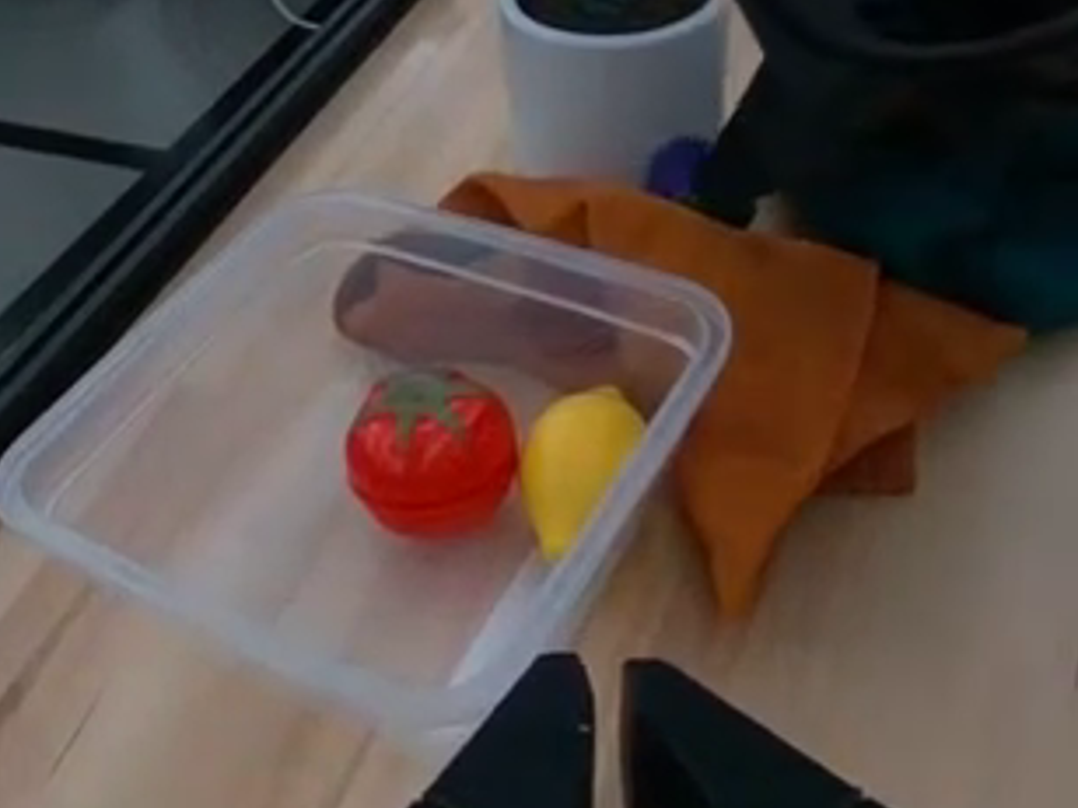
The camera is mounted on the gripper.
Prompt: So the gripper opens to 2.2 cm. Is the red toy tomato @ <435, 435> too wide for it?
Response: yep

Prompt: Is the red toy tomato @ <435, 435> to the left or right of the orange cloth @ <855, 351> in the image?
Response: left

